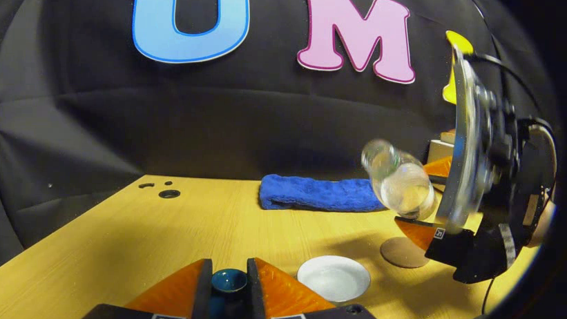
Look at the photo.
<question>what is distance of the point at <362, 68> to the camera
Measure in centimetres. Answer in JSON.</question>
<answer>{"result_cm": 46.0}</answer>
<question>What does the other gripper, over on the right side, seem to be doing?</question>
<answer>It seems to be holding a clear glass or bottle-like container tilted above the table.</answer>
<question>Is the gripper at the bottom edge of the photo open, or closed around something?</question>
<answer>Closed around a small dark blue object</answer>
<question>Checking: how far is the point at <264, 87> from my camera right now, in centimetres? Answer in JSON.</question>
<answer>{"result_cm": 45.9}</answer>
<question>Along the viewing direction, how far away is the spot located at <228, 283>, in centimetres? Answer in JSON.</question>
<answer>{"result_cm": 11.0}</answer>
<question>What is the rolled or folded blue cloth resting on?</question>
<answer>The blue cloth is lying on the light wooden table.</answer>
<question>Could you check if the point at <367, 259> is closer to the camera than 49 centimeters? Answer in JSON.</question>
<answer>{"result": true}</answer>
